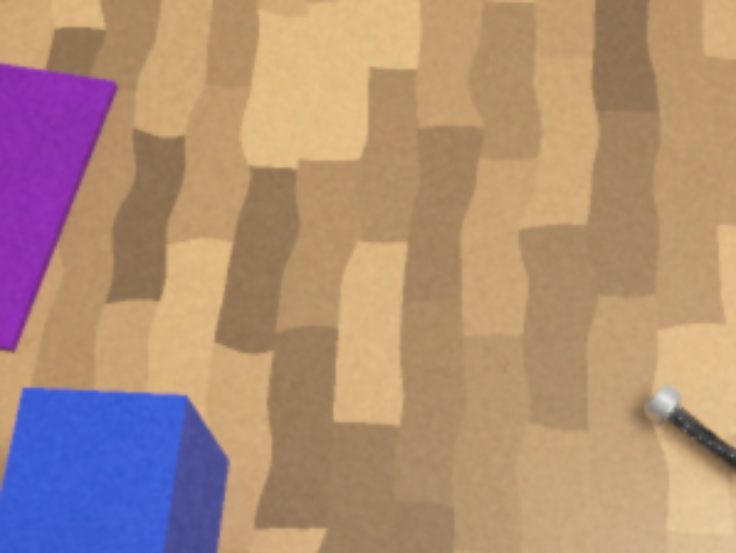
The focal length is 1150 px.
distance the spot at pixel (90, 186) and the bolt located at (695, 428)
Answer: Somewhere around 208 mm.
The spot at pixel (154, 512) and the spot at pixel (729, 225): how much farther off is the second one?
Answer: by 82 mm
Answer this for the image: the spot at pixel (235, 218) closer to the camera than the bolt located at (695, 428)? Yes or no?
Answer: no
